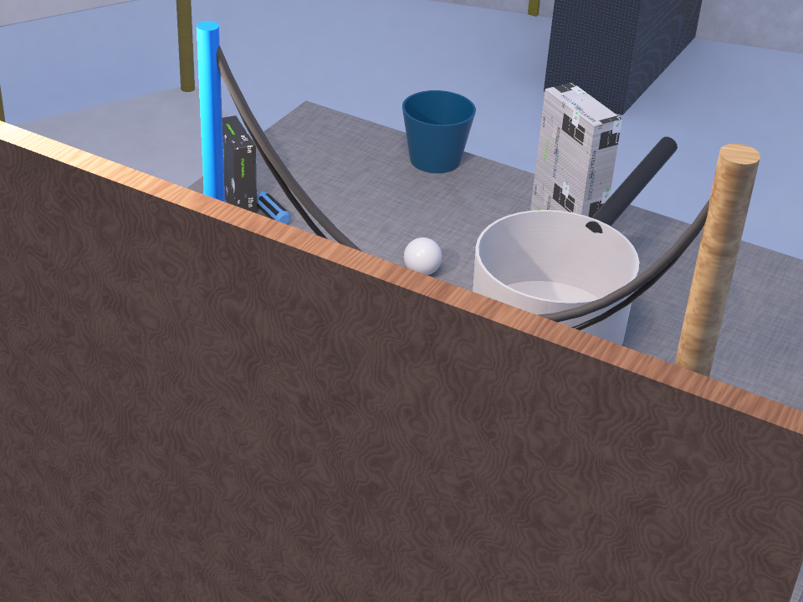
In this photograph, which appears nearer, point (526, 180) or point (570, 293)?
point (570, 293)

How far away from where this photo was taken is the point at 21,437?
118.7 cm

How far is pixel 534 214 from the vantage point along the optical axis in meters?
1.51

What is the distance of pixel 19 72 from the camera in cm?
372.7

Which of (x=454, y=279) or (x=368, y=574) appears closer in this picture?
(x=368, y=574)

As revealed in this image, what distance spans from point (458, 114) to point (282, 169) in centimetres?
71.5

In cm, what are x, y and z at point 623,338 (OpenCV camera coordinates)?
(23.6, 4.0, 147.6)

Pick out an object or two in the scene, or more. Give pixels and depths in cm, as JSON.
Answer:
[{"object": "box", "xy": [575, 152], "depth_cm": 156.9}, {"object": "cup", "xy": [437, 140], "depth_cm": 170.5}]

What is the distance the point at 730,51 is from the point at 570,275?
2696 mm

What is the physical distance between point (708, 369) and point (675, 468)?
27.0 centimetres

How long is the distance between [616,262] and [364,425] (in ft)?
1.99

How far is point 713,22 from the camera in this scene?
4054 millimetres

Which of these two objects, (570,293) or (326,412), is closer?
(326,412)

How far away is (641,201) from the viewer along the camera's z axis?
334.9 cm

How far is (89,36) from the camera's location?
3.92 metres

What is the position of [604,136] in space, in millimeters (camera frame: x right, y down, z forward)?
(225, -182, 1540)

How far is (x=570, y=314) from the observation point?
109.8cm

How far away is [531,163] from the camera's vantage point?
347.0 cm
